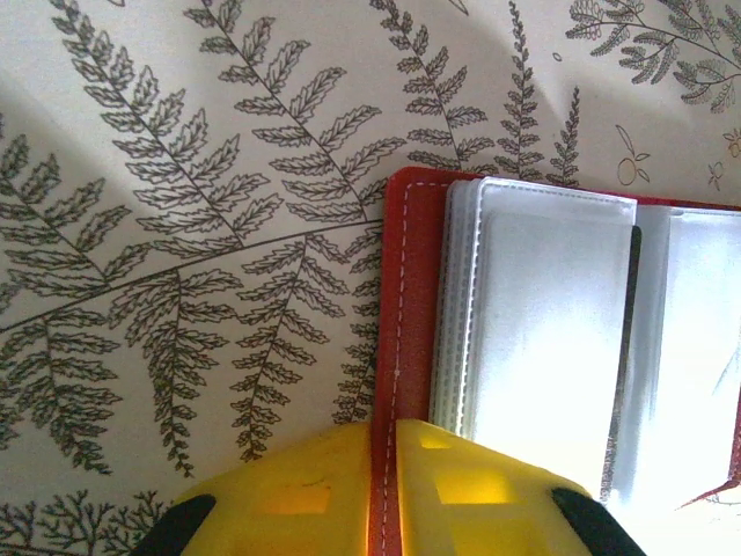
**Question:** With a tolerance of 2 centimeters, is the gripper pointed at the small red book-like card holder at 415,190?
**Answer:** No.

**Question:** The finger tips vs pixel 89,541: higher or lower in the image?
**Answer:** Higher.

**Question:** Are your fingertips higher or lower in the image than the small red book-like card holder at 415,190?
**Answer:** Lower.

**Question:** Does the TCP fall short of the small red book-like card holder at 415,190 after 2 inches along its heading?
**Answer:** No.

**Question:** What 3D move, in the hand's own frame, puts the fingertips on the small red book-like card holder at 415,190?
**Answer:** Right by 0.6 centimeters; up by 4.8 centimeters; forward by 2.0 centimeters.

